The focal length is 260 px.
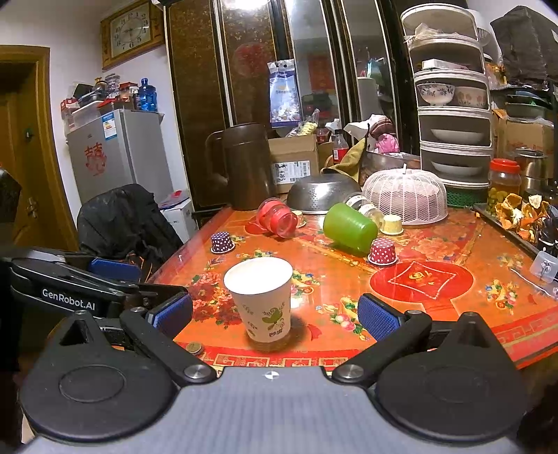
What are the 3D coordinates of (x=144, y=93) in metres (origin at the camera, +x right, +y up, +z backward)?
(-0.984, 1.050, -1.572)

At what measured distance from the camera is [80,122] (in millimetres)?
1248

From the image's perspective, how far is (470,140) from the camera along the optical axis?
513 millimetres

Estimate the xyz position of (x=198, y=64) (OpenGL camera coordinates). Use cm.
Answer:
(-42.0, 92.9, -116.5)

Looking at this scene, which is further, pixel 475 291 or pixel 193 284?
pixel 193 284

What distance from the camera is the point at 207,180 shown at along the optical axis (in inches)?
55.67

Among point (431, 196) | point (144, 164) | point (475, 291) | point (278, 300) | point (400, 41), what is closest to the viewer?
point (278, 300)

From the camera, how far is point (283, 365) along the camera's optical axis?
0.246 meters

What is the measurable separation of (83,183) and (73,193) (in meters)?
0.144

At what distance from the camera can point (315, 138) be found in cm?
83.3

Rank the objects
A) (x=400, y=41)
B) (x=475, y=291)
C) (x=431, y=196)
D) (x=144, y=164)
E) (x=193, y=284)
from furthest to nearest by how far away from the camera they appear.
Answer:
(x=144, y=164)
(x=400, y=41)
(x=431, y=196)
(x=193, y=284)
(x=475, y=291)

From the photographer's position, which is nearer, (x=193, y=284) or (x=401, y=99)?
(x=193, y=284)

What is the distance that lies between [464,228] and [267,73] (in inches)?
46.18

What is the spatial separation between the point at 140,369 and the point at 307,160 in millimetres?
865

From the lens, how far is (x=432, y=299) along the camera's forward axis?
0.959ft

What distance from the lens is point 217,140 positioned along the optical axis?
747mm

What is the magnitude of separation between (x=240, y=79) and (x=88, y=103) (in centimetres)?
106.6

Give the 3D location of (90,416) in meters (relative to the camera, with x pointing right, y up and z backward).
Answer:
(-0.037, -0.037, -0.032)

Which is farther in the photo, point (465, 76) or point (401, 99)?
point (401, 99)

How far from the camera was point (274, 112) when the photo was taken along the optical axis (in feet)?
3.883

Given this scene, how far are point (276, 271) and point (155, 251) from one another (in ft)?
3.463

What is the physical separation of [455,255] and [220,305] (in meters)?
0.399

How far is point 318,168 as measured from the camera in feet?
2.839
